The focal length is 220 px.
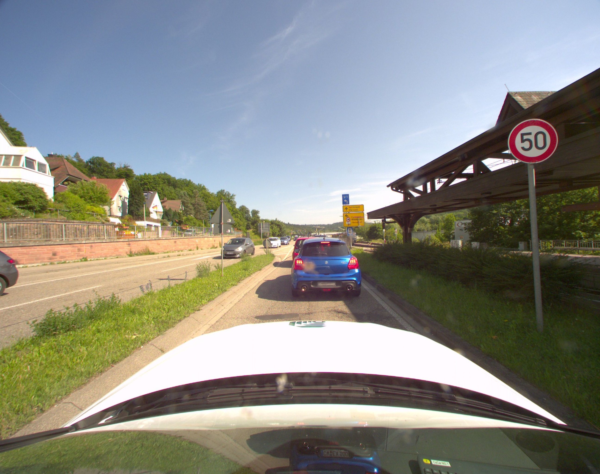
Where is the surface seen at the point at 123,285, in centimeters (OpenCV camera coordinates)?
(-605, 164, 753)

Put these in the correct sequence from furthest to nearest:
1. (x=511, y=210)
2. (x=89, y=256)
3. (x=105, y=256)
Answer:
(x=511, y=210) > (x=105, y=256) > (x=89, y=256)

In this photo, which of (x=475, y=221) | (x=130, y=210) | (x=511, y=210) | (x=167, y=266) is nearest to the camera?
(x=167, y=266)

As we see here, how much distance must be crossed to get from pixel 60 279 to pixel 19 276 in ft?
10.2

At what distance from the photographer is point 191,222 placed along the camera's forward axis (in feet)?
216

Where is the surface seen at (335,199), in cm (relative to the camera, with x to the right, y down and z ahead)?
(263, -302, 1909)

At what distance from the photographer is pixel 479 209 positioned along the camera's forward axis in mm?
31348

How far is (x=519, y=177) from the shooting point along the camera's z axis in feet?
15.9

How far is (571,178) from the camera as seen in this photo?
520 centimetres

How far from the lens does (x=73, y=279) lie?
28.3 ft

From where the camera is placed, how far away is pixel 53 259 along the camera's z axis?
1272 cm

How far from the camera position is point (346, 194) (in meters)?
19.4

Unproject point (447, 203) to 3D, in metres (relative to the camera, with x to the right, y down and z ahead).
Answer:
(5.69, -1.25, 8.91)

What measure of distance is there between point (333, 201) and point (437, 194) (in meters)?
12.0

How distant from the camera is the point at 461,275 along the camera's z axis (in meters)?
5.72

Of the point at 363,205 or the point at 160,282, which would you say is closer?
the point at 160,282

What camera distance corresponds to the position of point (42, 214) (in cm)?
1817

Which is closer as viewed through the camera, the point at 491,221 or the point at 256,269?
the point at 256,269

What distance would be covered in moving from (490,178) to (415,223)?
7.47m

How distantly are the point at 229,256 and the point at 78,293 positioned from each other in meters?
9.70

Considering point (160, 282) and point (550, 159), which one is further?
point (160, 282)

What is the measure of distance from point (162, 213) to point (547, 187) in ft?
268

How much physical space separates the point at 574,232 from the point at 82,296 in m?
32.1
